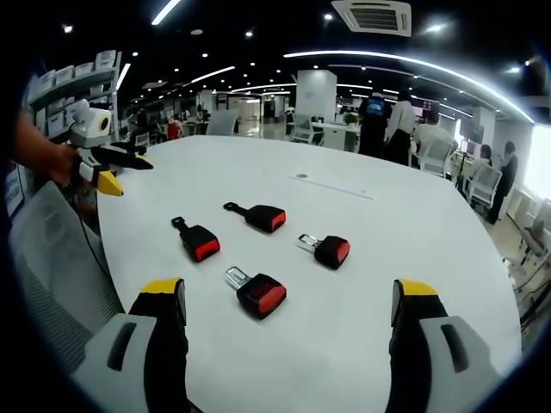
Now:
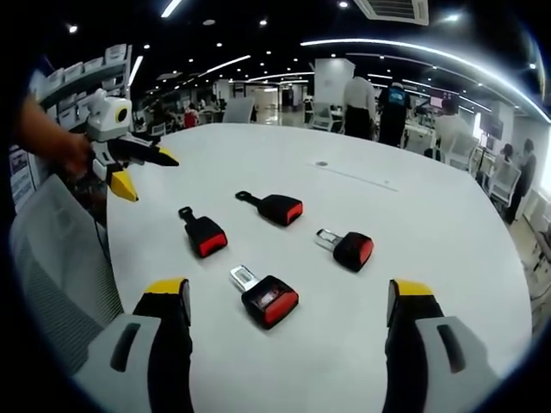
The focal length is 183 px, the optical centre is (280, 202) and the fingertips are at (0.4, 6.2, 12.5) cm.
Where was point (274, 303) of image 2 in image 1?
[266, 296]
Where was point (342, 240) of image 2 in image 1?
[321, 243]
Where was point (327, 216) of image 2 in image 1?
[308, 223]
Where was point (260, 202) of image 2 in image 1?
[247, 212]
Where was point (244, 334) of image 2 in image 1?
[239, 325]
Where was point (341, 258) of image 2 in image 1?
[321, 258]
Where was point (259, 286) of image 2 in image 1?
[251, 282]
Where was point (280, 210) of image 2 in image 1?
[265, 218]
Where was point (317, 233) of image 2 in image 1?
[299, 238]
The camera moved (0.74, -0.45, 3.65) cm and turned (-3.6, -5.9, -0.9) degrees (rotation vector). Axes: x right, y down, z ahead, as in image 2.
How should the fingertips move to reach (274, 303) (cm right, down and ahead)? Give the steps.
Same point in image 1: (266, 296)
Lens distortion: too large to triangulate
Estimated depth: about 16.2 cm
Right of the camera: about -0.6 cm
Down from the camera: about 10.1 cm
From the fingertips = (right, down, depth) - fingertips = (-0.6, 10.1, 16.2) - (0.4, 6.2, 12.5) = (-1.0, 3.9, 3.7) cm
If I closed now, would that point be between the fingertips? no
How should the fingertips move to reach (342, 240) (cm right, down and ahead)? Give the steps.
Same point in image 1: (321, 243)
Lens distortion: small
With the camera's turn undone = (321, 243) rotated by (3.6, 5.9, 0.9) degrees = (340, 233)
Shift in y = 233 - 240 = -7 px, too small to triangulate
Estimated depth: about 24.9 cm
Right of the camera: about 8.9 cm
Down from the camera: about 5.5 cm
From the fingertips = (right, down, depth) - fingertips = (8.9, 5.5, 24.9) - (0.4, 6.2, 12.5) = (8.5, -0.7, 12.4) cm
If I closed now, would that point be between the fingertips? no
